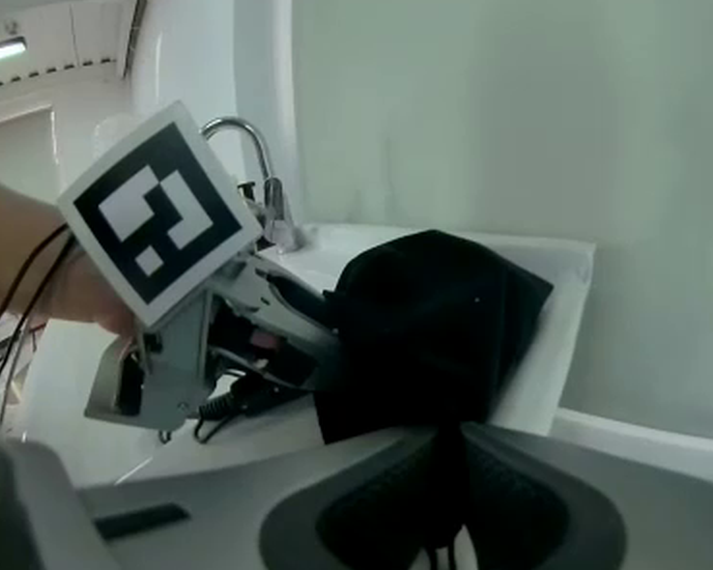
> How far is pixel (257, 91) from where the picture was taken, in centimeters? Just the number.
70.0
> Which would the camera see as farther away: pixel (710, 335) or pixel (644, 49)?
pixel (710, 335)
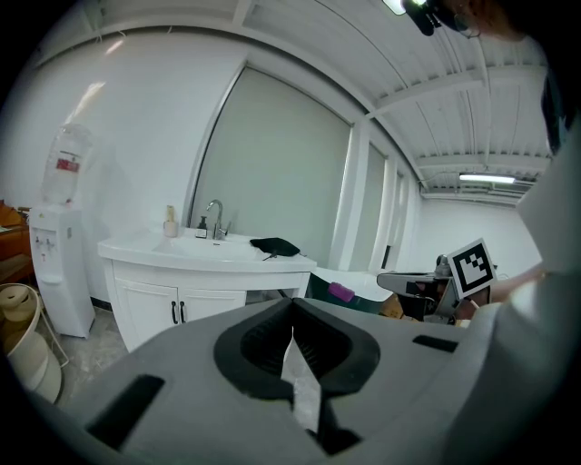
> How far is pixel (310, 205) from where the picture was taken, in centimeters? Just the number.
143.7
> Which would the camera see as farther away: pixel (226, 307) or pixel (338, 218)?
pixel (338, 218)
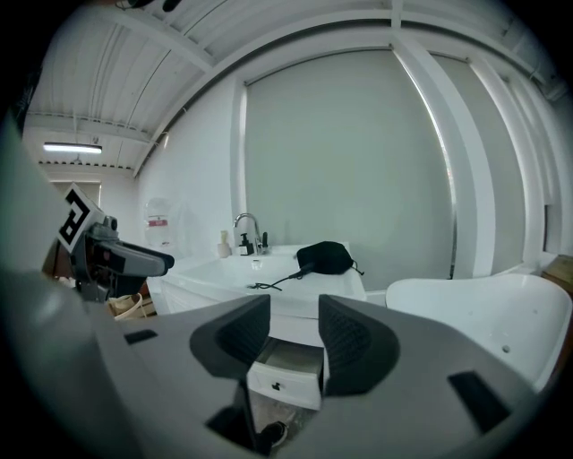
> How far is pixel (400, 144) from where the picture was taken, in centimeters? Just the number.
64.1
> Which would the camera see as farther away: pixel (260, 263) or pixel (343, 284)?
pixel (260, 263)
